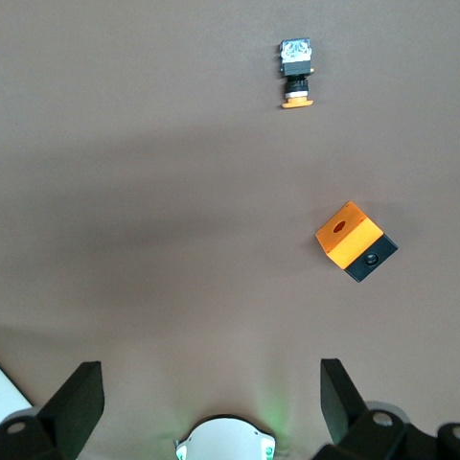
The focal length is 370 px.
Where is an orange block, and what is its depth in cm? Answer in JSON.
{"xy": [345, 237], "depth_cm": 47.9}
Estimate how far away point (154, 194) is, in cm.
52.5
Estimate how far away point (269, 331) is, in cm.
61.4
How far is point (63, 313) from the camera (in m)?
0.60
